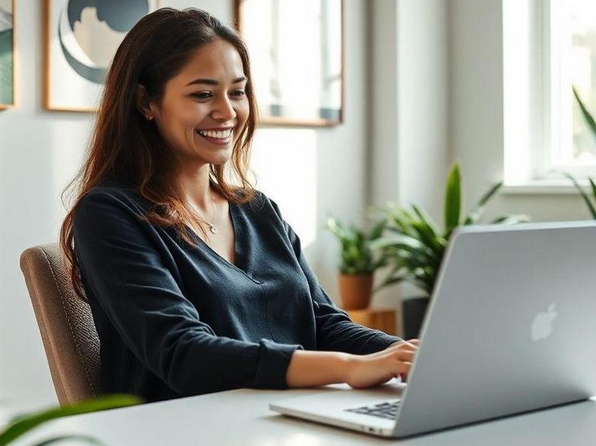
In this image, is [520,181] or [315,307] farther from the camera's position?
[520,181]

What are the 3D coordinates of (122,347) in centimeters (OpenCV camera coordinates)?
(-27, 19, 167)

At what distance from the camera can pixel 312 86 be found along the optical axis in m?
4.38

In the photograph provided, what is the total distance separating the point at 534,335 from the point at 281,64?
10.5 feet

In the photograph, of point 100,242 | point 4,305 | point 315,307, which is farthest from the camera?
point 4,305

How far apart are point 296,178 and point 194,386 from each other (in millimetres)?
2912

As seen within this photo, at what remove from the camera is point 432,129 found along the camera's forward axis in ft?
15.2

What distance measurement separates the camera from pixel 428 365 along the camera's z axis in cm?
108

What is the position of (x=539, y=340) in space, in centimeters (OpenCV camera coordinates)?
(27, 13, 119)

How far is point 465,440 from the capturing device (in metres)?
1.11

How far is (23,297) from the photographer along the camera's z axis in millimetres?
3658

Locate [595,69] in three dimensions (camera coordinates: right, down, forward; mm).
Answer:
(1212, -626, 4319)

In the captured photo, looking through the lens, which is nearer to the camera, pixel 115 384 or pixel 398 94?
pixel 115 384

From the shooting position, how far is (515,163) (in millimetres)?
4493

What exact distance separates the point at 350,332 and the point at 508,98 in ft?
9.24

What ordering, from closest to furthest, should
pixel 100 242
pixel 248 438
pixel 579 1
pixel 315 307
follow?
pixel 248 438, pixel 100 242, pixel 315 307, pixel 579 1

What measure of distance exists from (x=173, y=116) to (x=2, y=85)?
1854 mm

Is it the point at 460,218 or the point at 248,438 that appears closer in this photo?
the point at 248,438

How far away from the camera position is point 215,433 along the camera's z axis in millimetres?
1149

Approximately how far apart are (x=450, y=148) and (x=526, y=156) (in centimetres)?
35

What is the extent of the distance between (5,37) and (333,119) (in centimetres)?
143

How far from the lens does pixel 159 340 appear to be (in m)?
1.52

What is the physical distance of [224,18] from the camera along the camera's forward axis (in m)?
4.10
